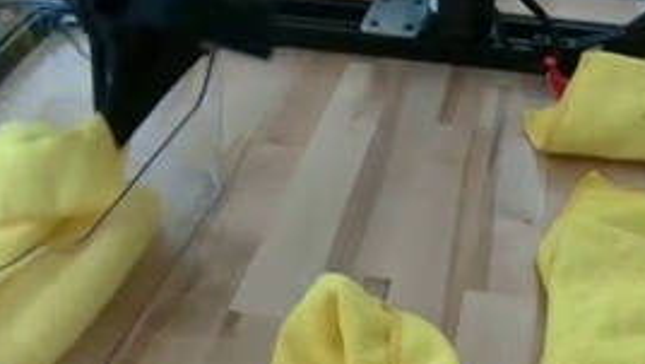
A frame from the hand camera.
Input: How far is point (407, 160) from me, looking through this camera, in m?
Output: About 0.570 m.
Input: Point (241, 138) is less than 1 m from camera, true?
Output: yes
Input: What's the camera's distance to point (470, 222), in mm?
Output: Roughly 508 mm.
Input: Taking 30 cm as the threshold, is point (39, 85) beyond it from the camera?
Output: yes
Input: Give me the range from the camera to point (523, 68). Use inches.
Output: 26.4 in from the camera.
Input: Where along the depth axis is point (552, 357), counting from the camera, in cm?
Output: 36.1 cm.
